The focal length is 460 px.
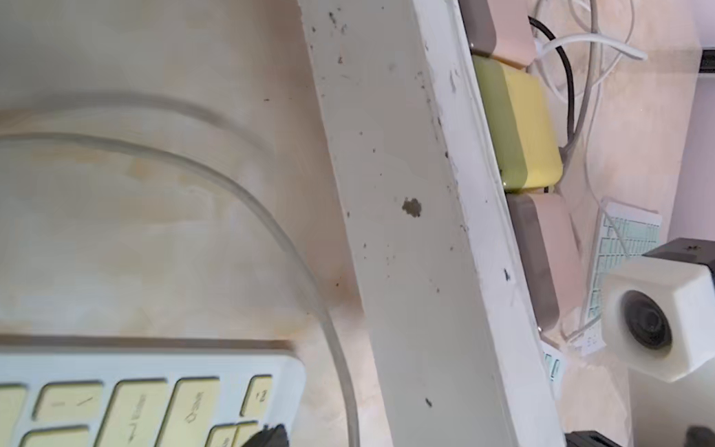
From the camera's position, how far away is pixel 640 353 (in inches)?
5.45

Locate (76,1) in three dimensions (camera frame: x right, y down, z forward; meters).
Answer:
(-0.069, -0.054, 0.138)

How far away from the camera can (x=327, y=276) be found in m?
0.210

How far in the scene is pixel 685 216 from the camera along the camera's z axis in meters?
0.677

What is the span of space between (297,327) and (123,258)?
0.232 feet

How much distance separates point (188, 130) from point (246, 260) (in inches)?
1.87

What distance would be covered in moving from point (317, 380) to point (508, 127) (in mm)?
141

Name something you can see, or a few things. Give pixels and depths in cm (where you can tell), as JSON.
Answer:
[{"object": "yellow charger", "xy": [517, 128]}, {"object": "power strip", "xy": [420, 173], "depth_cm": 11.2}]

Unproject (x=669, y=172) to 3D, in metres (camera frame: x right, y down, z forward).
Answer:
(0.466, -0.070, 0.602)

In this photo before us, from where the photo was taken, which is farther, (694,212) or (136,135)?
(694,212)

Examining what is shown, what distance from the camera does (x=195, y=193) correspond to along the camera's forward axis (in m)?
0.168

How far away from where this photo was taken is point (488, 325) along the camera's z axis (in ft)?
0.339

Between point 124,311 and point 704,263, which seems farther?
point 124,311

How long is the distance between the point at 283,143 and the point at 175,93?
3.9cm

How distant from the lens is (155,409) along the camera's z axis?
17.0 centimetres

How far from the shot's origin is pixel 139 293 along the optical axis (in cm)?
16.3

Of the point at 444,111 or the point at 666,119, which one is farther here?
the point at 666,119

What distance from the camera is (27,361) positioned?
147 millimetres
